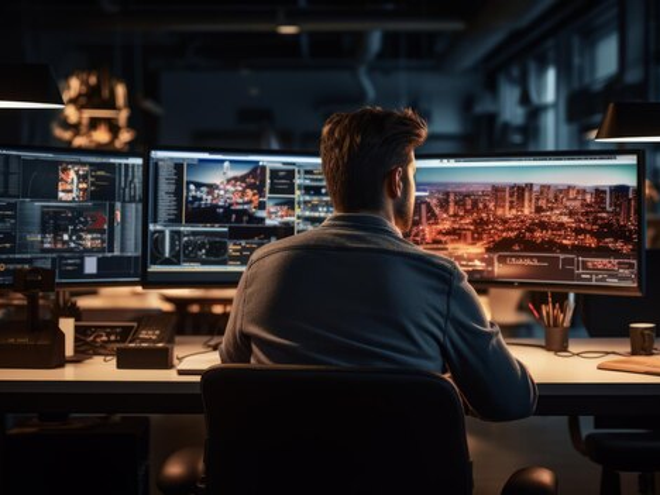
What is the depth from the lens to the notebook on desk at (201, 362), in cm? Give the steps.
Edge pixels: (175, 368), (220, 361)
True size across the line of sight ≈ 11.7 cm
Apparent size = √((220 − 175)² + (368 − 361)²) = 46 px
Focal length ≈ 1050 px
Distance = focal length × true size ÷ apparent size = 1050 × 11.7 ÷ 46 = 267.1 cm
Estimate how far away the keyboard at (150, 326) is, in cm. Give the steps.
Edge pixels: (132, 335), (175, 335)
True size across the line of sight ≈ 11.5 cm
Apparent size = 175 − 132 = 43 px
Distance = focal length × true size ÷ apparent size = 1050 × 11.5 ÷ 43 = 280.8 cm
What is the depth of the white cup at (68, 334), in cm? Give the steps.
Edge pixels: (67, 317), (67, 357)
True size across the line of sight ≈ 11.1 cm
Apparent size = 357 − 317 = 40 px
Distance = focal length × true size ÷ apparent size = 1050 × 11.1 ÷ 40 = 291.4 cm
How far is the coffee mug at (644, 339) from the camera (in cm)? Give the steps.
Edge pixels: (642, 322), (642, 355)
True size across the line of sight ≈ 9.4 cm
Apparent size = 355 − 322 = 33 px
Distance = focal length × true size ÷ apparent size = 1050 × 9.4 ÷ 33 = 299.1 cm
